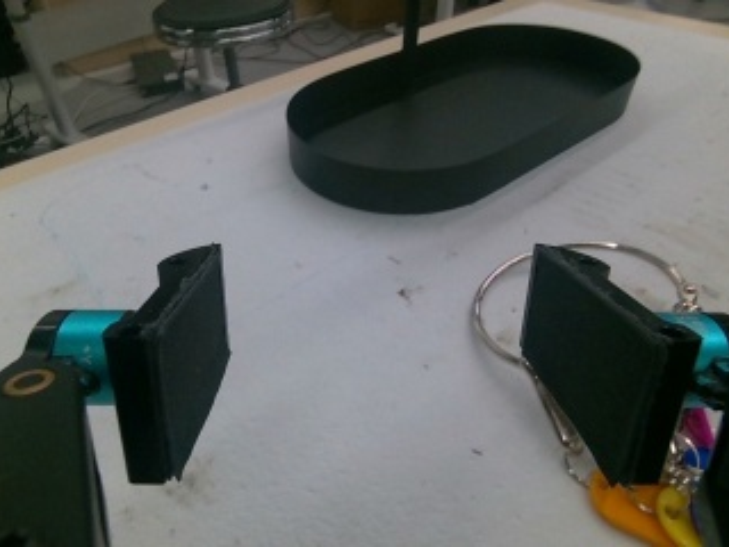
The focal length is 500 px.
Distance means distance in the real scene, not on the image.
- dist point <711, 276> to point <251, 509>: 24.1 centimeters
- farther from lens, point <251, 509> or point <429, 235>: point <429, 235>
- point <386, 454> camera depth: 18.3 centimeters
- lens-to-point <153, 87> distance: 197.5 centimeters
- point <78, 90> distance from lens: 201.8 centimeters
- depth reading for point <711, 276>: 25.4 centimeters
- point <424, 49> distance from lens: 42.2 centimeters
